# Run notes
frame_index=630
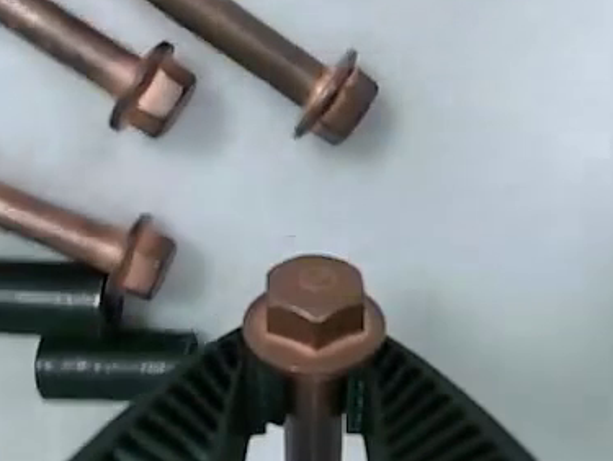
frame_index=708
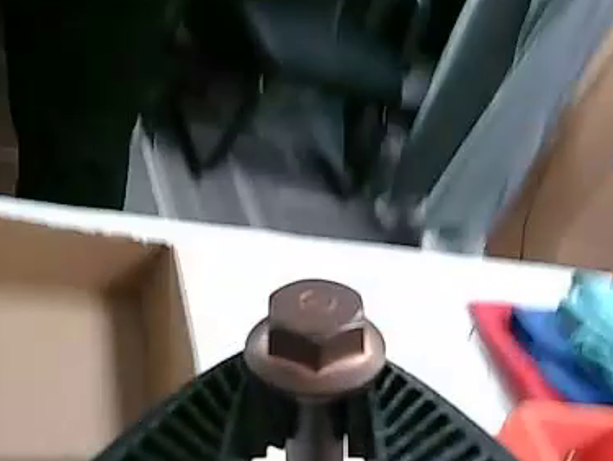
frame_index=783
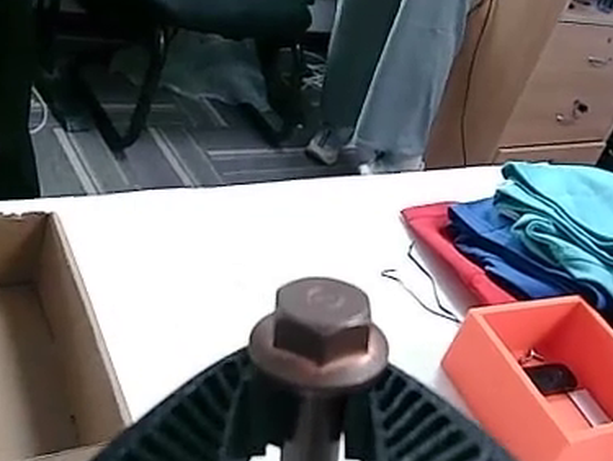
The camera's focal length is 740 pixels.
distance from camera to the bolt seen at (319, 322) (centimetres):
11
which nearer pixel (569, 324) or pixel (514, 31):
pixel (569, 324)
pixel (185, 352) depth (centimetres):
42
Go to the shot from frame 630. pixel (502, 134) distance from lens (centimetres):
16
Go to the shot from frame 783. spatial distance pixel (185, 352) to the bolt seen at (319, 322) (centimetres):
32
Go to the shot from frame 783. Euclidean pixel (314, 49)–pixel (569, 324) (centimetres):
196
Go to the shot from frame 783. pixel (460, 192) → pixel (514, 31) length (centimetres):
118
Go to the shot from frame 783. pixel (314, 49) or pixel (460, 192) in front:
pixel (460, 192)
